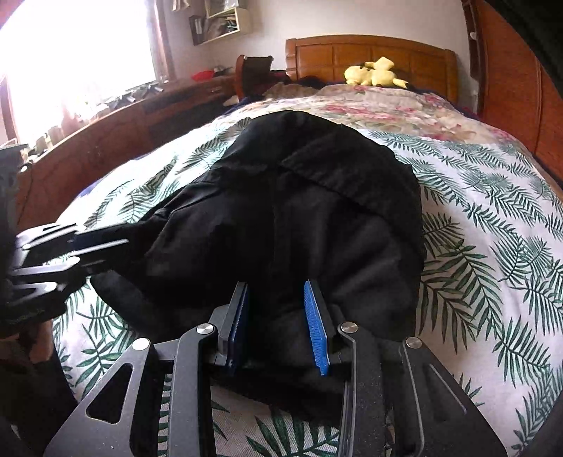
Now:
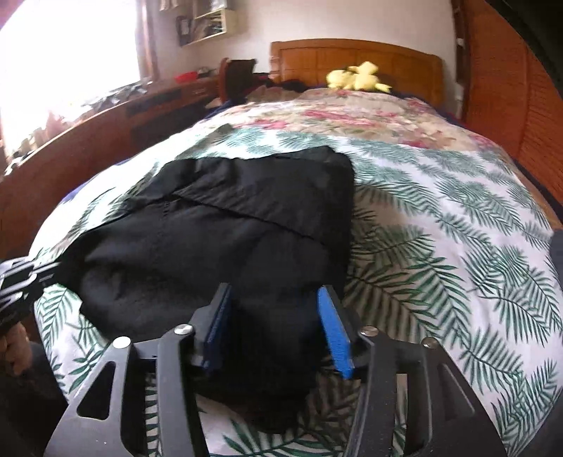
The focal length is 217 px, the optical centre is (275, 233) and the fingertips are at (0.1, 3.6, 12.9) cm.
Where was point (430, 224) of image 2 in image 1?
[458, 213]
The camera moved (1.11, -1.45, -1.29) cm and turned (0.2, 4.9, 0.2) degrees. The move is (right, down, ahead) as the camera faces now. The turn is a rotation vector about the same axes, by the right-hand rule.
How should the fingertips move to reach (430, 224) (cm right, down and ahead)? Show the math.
In image 1: (458, 213)
Lens distortion: too large to triangulate
Estimated depth ≈ 25.2 cm
Right of the camera ≈ 22.0 cm
Down from the camera ≈ -1.2 cm
From the fingertips = (right, down, depth) − fingertips = (22.0, -1.2, 25.2) − (0.1, 3.6, 12.9) = (21.9, -4.8, 12.3) cm
Between the fingers? no
